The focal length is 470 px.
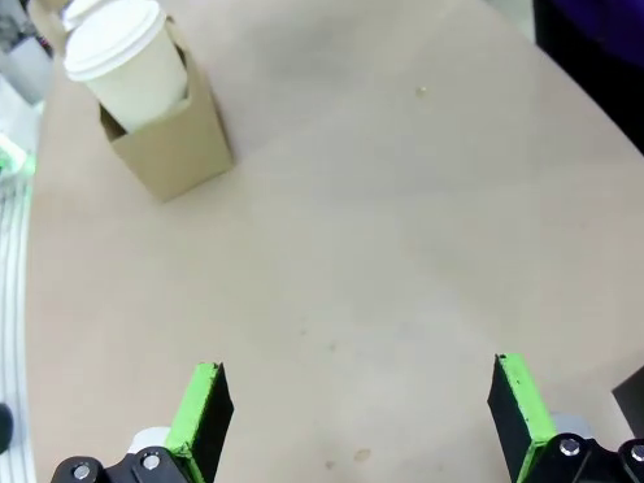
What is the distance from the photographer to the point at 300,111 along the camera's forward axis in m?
0.464

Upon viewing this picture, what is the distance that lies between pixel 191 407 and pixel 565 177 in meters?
0.348

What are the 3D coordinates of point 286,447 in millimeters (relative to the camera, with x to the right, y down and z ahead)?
(-25, 141, 304)

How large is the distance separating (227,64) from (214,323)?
0.331m

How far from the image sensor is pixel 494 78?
1.390ft

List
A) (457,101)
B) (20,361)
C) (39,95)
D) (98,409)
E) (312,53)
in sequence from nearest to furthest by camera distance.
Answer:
(98,409), (457,101), (312,53), (20,361), (39,95)

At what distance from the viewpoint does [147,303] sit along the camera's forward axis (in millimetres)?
393

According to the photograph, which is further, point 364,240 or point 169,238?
point 169,238

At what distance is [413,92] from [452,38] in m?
0.097

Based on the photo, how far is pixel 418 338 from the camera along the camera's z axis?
1.053ft

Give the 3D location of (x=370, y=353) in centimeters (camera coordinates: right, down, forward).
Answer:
(3.4, 7.8, 32.4)

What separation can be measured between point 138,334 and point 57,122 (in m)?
0.394

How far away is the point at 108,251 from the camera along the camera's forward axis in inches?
17.17

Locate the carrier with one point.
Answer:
(174, 146)

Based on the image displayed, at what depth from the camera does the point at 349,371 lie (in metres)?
0.321

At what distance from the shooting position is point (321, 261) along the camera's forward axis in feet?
1.216

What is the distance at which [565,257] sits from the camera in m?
0.322

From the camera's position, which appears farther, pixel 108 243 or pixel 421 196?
pixel 108 243
